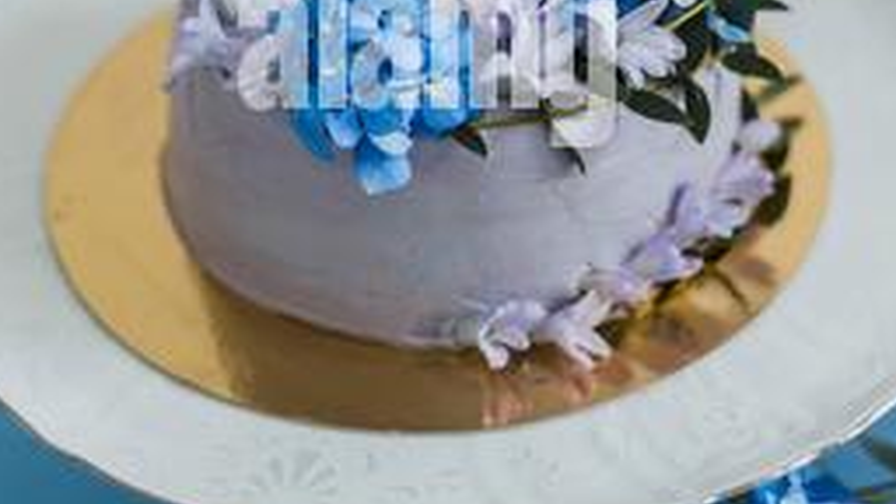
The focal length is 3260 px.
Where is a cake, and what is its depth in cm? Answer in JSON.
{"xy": [463, 82], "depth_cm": 85.6}
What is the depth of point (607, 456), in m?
0.871
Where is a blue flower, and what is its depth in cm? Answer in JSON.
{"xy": [376, 71], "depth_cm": 84.6}
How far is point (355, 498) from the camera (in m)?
0.863
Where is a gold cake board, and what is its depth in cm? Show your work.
Position in the image: (348, 369)
Opposite edges: (54, 243), (747, 320)
Size in pixels = √((747 − 54)² + (320 − 243)²) = 697 px
True size ≈ 19.8 cm
Distance from the camera = focal length × true size / size in pixels = 3260 × 19.8 / 697 = 92.6 cm
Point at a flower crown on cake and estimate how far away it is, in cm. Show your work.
Position in the image: (533, 54)
Opposite edges: (169, 75), (785, 5)
Size in pixels = √((785 − 169)² + (75 − 5)²) = 620 px
True size ≈ 16.6 cm
Distance from the camera = focal length × true size / size in pixels = 3260 × 16.6 / 620 = 87.3 cm
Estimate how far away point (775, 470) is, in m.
0.855
